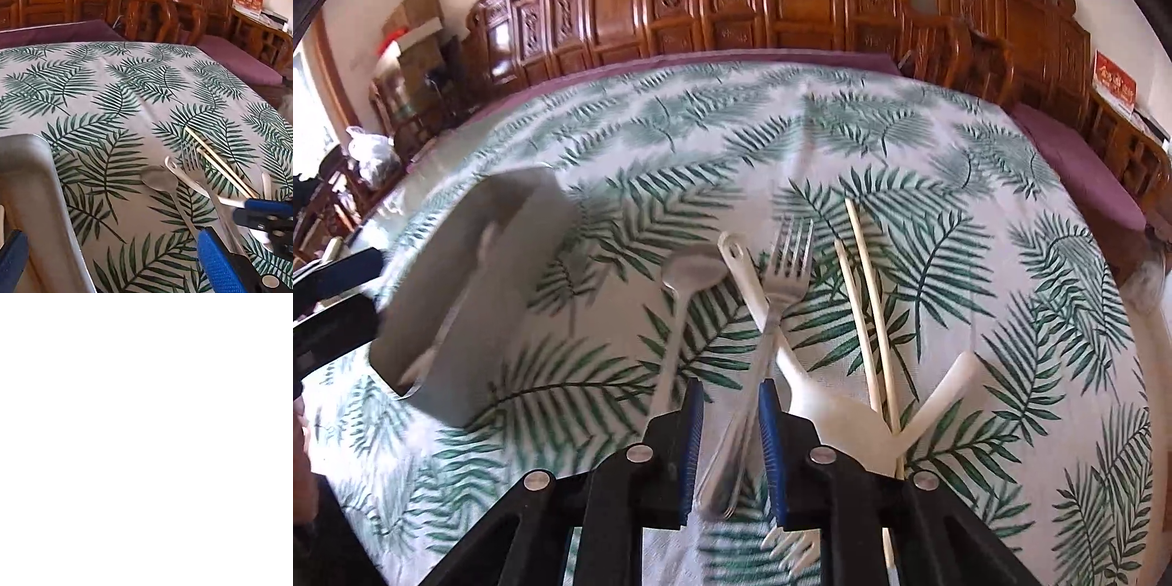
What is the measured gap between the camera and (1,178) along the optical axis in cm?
23.9

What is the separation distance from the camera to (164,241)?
239 millimetres

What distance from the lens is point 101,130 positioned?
0.345 meters

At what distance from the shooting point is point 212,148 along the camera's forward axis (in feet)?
1.227

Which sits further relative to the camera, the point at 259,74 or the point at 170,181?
the point at 259,74

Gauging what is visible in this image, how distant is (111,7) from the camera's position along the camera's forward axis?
1.123 metres

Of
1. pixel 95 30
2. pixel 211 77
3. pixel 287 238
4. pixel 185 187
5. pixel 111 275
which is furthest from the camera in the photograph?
pixel 95 30

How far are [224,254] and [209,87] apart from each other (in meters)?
0.492

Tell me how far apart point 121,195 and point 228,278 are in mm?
195

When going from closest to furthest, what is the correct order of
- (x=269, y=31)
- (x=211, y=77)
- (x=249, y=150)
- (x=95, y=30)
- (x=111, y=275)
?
(x=111, y=275) < (x=249, y=150) < (x=211, y=77) < (x=95, y=30) < (x=269, y=31)

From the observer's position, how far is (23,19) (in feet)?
3.187

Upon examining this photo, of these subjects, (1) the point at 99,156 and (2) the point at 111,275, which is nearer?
(2) the point at 111,275

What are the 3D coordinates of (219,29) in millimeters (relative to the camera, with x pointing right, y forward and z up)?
(507, 1487, 778)

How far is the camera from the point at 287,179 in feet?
1.195

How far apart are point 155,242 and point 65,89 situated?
0.976 ft

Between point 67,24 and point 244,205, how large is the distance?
112.9cm

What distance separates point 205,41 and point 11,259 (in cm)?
133.0

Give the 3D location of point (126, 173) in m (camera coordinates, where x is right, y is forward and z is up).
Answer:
(-0.024, 0.296, -0.032)

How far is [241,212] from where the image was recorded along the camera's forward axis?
224 millimetres

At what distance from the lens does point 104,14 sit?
45.30 inches

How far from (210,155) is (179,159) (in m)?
0.054

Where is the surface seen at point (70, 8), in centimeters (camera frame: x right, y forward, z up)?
(-35.1, 105.5, 68.8)

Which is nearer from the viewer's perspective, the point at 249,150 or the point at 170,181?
the point at 170,181
